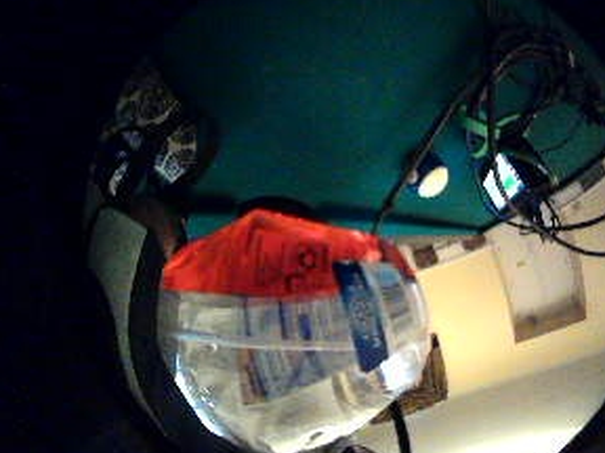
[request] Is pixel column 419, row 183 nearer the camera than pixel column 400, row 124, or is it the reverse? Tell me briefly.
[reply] Pixel column 400, row 124, it seems.
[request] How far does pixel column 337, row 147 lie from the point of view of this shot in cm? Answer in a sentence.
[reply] That's 15.9cm.
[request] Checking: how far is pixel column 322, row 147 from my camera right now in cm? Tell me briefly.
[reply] Close to 15.9cm.
